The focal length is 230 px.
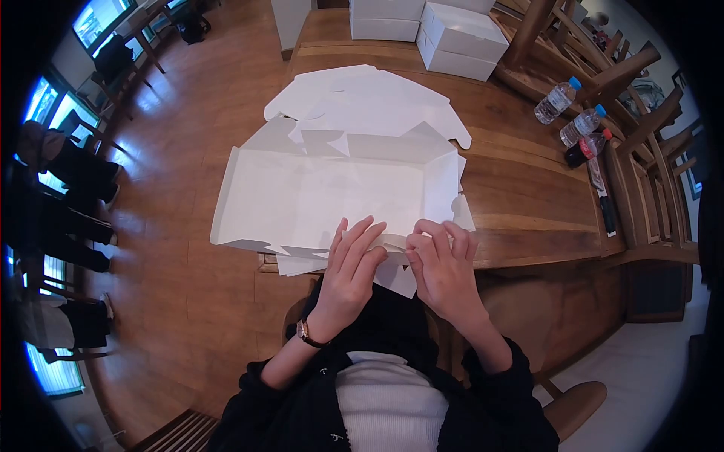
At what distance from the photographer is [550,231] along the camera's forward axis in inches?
14.04

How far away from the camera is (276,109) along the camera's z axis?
1.227ft

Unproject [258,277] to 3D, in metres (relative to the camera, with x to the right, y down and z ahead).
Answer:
(-0.500, 0.227, 1.027)

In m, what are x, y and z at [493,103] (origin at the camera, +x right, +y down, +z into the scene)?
(0.308, -0.295, 0.419)

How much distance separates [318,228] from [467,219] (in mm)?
234

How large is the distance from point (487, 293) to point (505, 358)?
0.510 meters

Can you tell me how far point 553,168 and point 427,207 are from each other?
37.6 cm

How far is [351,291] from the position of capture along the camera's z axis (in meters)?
0.248

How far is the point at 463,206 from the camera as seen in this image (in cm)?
35.2

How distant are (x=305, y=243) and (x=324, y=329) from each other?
122 millimetres

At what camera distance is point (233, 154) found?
31.6 cm

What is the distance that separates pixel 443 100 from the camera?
0.400 meters

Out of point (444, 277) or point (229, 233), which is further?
point (229, 233)

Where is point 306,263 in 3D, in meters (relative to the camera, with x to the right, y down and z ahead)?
(-0.077, 0.047, 0.317)

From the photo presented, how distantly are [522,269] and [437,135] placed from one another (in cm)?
81.9

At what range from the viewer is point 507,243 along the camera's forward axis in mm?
346

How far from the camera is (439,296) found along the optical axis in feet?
0.839

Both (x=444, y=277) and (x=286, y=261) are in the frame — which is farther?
(x=286, y=261)

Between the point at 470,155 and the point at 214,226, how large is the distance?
44.6cm

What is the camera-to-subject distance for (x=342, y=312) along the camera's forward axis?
0.263m
